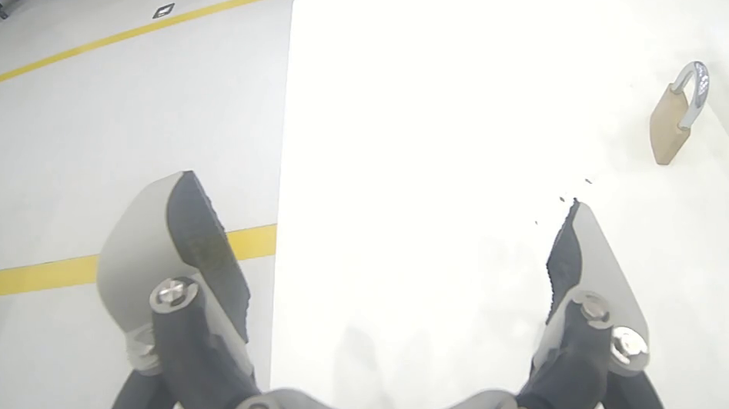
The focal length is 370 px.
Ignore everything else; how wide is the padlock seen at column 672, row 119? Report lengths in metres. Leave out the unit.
0.03
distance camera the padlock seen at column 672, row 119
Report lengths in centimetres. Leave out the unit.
26
